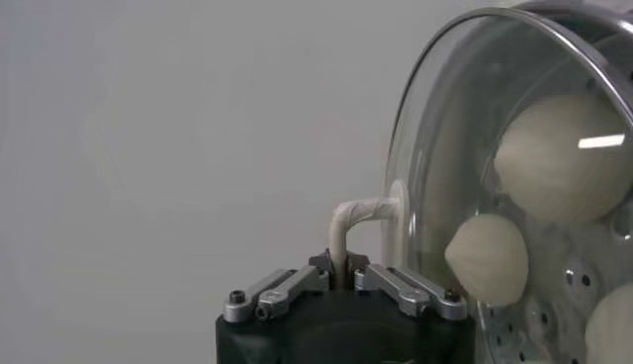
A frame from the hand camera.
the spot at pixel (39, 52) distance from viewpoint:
48.2 cm.
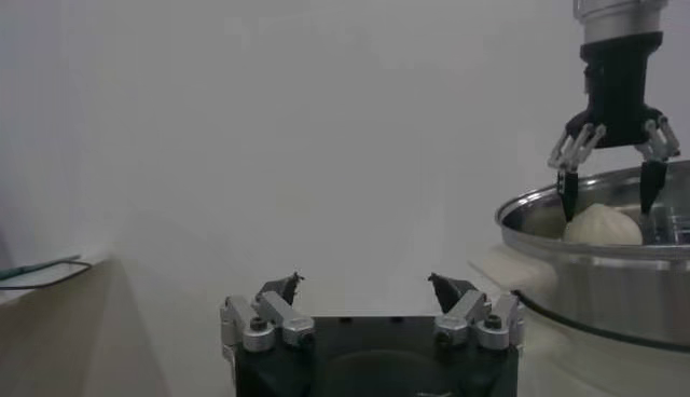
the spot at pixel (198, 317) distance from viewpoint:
67.8 cm.
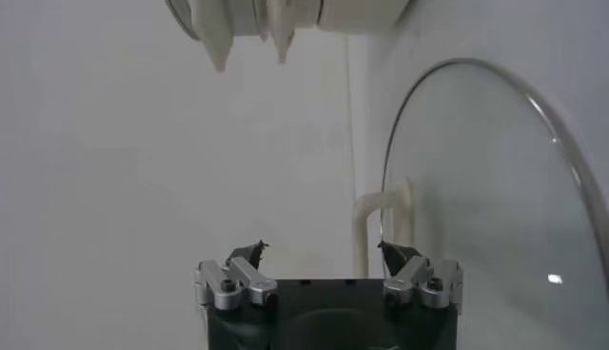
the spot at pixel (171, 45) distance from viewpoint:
58.1 cm.
